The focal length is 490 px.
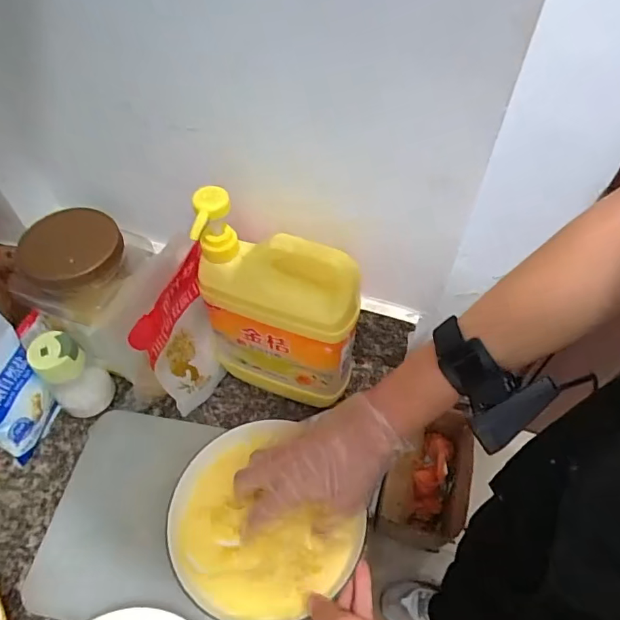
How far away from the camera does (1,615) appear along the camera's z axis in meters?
0.381

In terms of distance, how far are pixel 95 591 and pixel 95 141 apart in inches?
16.76

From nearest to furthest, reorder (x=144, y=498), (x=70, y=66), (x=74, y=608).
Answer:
(x=70, y=66) → (x=74, y=608) → (x=144, y=498)

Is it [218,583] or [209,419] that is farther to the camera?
[209,419]

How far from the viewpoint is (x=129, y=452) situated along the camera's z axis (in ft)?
1.738

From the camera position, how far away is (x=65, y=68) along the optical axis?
0.408 metres

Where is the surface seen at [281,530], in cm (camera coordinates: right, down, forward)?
(-2.6, 20.6, 45.8)

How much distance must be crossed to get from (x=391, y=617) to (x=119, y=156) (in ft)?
3.577

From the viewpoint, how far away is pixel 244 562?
1.469ft

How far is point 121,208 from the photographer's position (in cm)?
52.9

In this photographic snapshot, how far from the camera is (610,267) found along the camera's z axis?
31.4 centimetres

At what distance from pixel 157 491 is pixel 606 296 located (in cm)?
45.4

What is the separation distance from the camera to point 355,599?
0.417m

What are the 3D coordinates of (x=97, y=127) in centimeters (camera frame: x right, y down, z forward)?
(-19.6, -16.8, 45.1)

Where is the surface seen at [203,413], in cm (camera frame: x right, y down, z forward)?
(-12.1, 11.7, 55.4)

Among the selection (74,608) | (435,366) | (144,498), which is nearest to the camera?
(435,366)

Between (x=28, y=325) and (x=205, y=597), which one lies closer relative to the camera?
(x=205, y=597)

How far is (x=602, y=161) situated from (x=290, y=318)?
1.733ft

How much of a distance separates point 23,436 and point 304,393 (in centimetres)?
29.2

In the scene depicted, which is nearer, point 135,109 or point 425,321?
point 135,109

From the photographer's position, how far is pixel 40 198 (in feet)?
1.790

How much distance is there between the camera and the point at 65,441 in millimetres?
537

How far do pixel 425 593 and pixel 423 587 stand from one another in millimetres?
15
